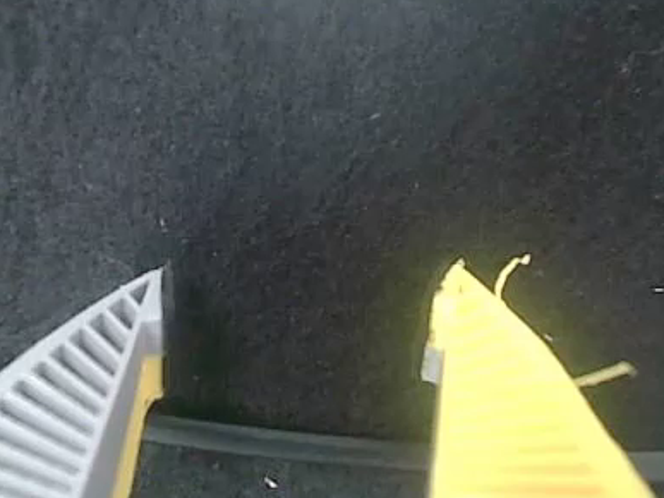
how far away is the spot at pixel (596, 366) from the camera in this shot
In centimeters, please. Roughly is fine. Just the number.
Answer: 14
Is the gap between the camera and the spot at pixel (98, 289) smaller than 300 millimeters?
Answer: Yes
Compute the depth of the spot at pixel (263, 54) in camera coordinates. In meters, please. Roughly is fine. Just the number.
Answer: 0.12
